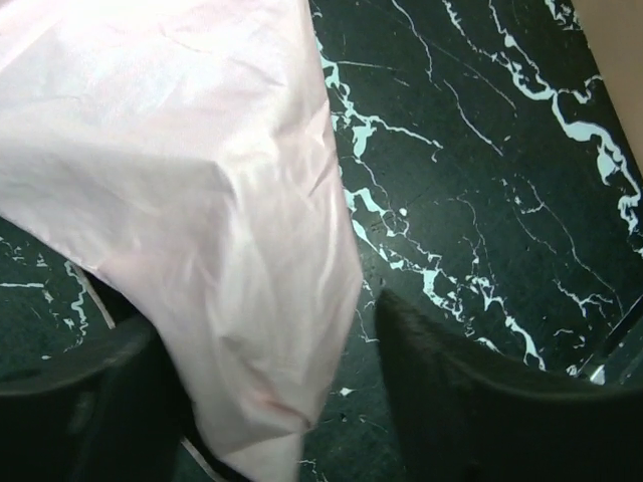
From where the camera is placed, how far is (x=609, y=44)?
268 millimetres

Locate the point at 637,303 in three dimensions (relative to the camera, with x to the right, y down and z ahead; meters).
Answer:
(0.198, 0.040, 0.283)

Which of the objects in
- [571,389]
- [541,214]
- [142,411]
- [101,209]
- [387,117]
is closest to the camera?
[571,389]

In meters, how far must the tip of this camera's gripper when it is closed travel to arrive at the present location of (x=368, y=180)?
0.10

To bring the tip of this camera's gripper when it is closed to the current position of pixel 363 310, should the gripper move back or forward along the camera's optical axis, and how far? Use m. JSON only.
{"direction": "forward", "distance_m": 0.078}

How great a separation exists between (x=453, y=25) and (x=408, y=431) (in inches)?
8.87

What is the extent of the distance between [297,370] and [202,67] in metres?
0.08

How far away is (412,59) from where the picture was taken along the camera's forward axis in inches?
9.47

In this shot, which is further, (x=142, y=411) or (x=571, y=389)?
(x=142, y=411)

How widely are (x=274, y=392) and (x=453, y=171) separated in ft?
0.58

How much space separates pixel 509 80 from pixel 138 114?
0.22 m

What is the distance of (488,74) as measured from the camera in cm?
25.5

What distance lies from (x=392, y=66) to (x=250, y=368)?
0.19 meters

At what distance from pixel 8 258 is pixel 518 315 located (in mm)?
263

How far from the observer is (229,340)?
4.00 inches

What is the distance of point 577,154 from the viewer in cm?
27.2

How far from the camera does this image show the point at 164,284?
0.11 meters

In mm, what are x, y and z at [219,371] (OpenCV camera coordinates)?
(-25, 31, 103)

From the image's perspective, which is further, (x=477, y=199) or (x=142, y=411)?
(x=477, y=199)

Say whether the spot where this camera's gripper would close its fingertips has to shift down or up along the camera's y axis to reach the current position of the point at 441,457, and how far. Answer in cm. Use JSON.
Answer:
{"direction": "down", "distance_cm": 2.4}

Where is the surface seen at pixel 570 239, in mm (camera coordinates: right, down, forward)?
(148, -1, 268)

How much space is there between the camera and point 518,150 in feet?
0.85

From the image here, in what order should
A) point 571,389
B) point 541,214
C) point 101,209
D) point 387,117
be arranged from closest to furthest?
point 571,389
point 101,209
point 387,117
point 541,214

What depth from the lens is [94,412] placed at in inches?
2.70

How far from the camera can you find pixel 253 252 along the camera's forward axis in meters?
0.10

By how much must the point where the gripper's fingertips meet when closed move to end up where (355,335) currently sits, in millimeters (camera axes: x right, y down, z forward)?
(29, 30, 76)

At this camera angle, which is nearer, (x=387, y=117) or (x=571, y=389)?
(x=571, y=389)
